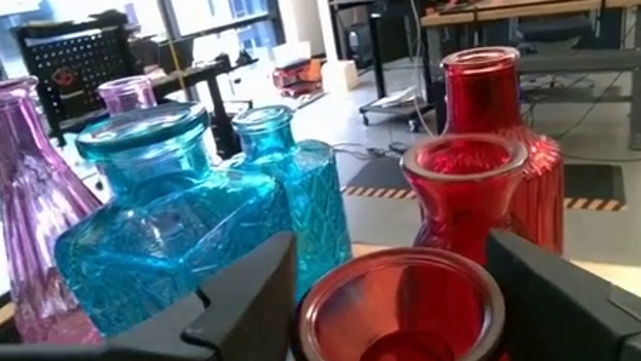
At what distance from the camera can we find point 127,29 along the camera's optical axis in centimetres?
222.9

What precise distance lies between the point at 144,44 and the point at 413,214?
5.416ft

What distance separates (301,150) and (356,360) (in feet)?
0.49

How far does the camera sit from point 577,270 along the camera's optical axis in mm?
80

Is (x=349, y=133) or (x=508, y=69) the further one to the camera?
(x=349, y=133)

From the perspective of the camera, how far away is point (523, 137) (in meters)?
0.17

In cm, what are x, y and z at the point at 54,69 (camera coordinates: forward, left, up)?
(193.2, 107.3, 45.3)

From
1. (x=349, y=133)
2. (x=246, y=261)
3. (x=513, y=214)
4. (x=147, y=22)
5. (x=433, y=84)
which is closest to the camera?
(x=246, y=261)

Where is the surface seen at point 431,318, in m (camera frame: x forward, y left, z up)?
(0.100, -0.024, -0.030)

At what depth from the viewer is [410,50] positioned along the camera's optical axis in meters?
3.74

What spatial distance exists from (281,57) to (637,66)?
3343mm

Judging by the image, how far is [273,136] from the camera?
0.23 metres

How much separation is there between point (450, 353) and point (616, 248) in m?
2.04

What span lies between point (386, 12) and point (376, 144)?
944 mm

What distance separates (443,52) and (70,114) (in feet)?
7.01

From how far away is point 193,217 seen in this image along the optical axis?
166 mm

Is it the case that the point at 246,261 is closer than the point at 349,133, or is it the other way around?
the point at 246,261

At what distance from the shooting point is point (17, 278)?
23.3 cm

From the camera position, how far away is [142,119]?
0.17 metres

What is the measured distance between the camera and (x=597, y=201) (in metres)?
2.08

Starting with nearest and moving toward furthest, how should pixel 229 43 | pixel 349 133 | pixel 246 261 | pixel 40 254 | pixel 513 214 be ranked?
pixel 246 261, pixel 513 214, pixel 40 254, pixel 349 133, pixel 229 43

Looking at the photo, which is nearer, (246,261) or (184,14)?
(246,261)

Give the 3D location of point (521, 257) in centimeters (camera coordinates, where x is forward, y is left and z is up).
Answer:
(8.6, -3.8, -1.5)
